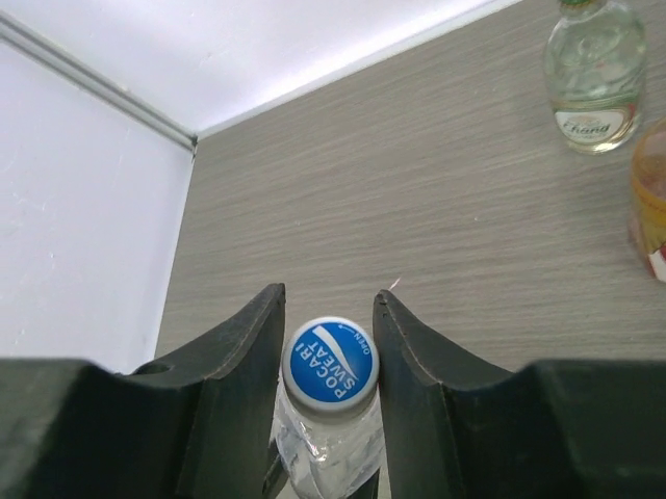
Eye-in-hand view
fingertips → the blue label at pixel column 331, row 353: 3.1 cm.
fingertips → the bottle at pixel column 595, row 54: 26.7 cm.
